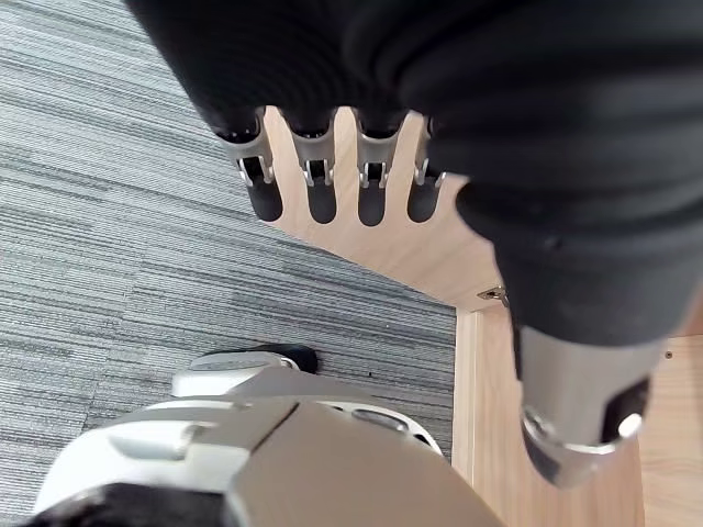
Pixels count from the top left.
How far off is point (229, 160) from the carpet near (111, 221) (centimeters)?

23.3 cm.

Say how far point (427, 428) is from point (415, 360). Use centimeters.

12.4 cm.

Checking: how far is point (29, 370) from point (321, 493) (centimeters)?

62.8 cm.

